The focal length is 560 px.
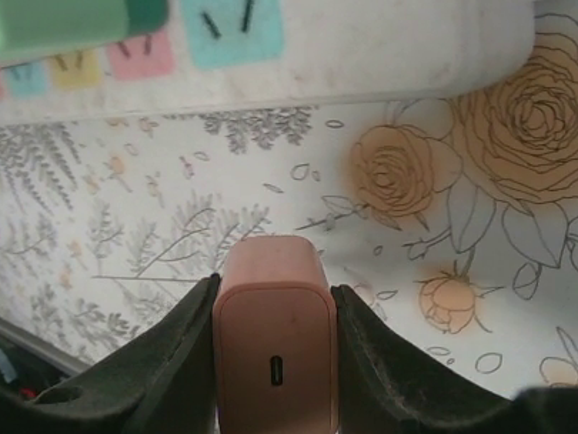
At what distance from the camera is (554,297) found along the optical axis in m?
0.135

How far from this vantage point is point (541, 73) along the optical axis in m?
0.119

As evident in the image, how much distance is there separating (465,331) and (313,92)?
0.080m

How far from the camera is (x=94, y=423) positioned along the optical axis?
0.051 meters

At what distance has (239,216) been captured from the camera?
0.207m

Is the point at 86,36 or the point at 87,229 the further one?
the point at 87,229

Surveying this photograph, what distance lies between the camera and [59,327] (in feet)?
1.284

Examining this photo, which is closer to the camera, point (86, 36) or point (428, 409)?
point (428, 409)

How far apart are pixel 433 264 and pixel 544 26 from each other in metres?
0.067

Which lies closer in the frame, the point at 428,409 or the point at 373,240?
the point at 428,409

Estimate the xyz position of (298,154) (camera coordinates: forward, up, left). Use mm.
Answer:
(175, 19, -3)

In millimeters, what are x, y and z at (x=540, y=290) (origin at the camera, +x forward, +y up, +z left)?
(136, -18, -61)

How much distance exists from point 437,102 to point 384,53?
0.113 ft

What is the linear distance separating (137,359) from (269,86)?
0.233 feet

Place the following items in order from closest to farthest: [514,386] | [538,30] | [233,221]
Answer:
1. [538,30]
2. [514,386]
3. [233,221]

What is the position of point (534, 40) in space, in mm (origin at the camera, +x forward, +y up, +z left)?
(118, 37, -51)

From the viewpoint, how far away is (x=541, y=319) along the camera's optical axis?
0.456 feet

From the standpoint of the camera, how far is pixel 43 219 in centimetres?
33.9

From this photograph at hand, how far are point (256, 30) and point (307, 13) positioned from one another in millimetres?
16

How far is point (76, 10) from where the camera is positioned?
12.7 cm

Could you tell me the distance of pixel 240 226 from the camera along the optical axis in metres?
0.209

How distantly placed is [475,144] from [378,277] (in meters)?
0.053

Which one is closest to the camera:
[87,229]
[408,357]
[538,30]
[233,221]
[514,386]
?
[408,357]
